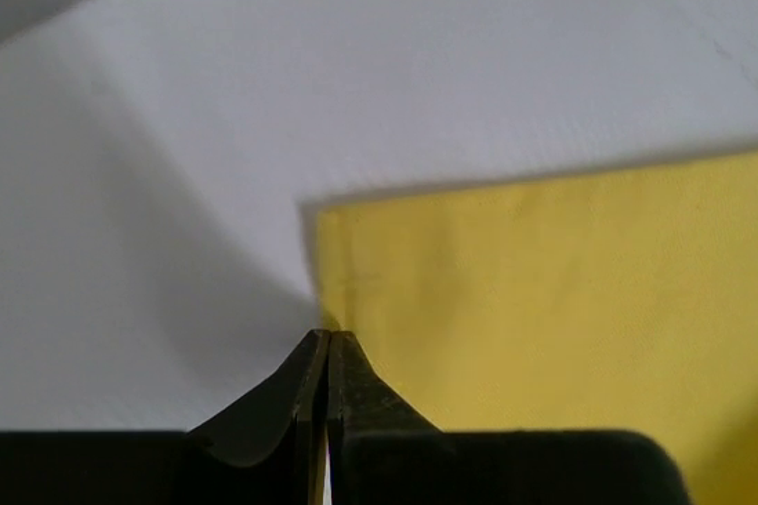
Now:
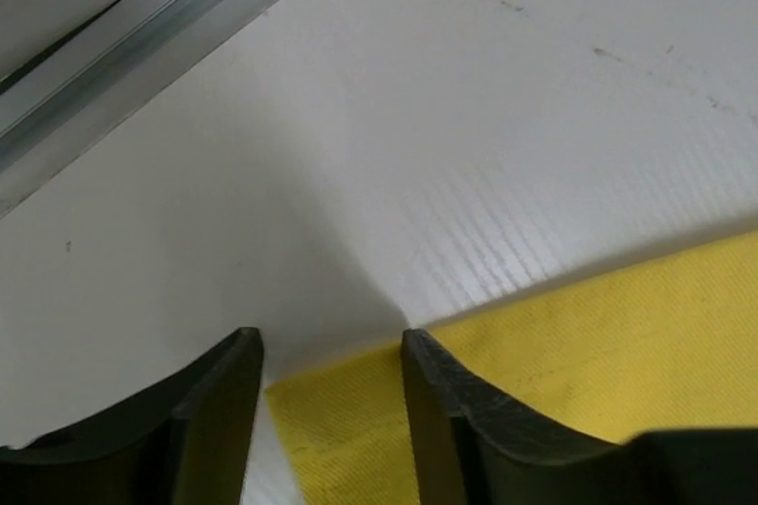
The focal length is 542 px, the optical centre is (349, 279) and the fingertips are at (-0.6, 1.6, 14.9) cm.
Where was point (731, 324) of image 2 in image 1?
[712, 232]
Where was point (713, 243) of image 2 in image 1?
[714, 158]
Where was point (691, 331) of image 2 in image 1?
[684, 234]
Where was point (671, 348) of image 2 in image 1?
[667, 247]
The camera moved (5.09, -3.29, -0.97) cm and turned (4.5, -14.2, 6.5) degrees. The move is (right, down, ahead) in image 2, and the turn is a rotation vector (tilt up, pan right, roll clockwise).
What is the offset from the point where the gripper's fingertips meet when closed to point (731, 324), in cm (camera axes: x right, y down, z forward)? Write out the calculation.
Match in image 1: (712, 232)
Lens distortion: small
Corrected for the turn = (712, 232) rotated by (-4.5, 14.2, -6.5) degrees = (939, 210)
Shift in x = 939 - 731 = 208 px
Pixels from centre = 939 - 349 = 590 px
Depth = (focal length * move right - pixels from centre * move ahead) / shift = (542 * 5.09 - 590 * (-0.97)) / 208 = (2758.78 - (-572.3)) / 208 = 3331.08 / 208 = 16.0 cm
Right of the camera = (x - centre x) * depth / focal length = (731 - 349) * 16.0 / 542 = 11.3 cm
Down from the camera = (y - centre y) * depth / focal length = (324 - 279) * 16.0 / 542 = 1.3 cm
From the fingertips = (right, down, depth) - fingertips = (11.3, 1.3, 16.0) - (-0.6, 1.6, 14.9) = (11.9, -0.3, 1.1) cm
If I closed now, would that point be between the fingertips? no
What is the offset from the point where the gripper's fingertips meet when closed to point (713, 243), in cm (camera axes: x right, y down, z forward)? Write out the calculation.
Match in image 1: (714, 158)
Lens distortion: small
Corrected for the turn = (714, 158) rotated by (-4.5, 14.2, -6.5) degrees = (924, 122)
Shift in x = 924 - 713 = 211 px
Pixels from centre = 924 - 349 = 575 px
Depth = (focal length * move right - pixels from centre * move ahead) / shift = (542 * 5.09 - 575 * (-0.97)) / 211 = (2758.78 - (-557.75)) / 211 = 3316.53 / 211 = 15.7 cm
Right of the camera ≈ 10.7 cm
Down from the camera ≈ -1.1 cm
From the fingertips = (right, down, depth) - fingertips = (10.7, -1.1, 15.7) - (-0.6, 1.6, 14.9) = (11.3, -2.7, 0.8) cm
If I closed now, would that point be between the fingertips? no
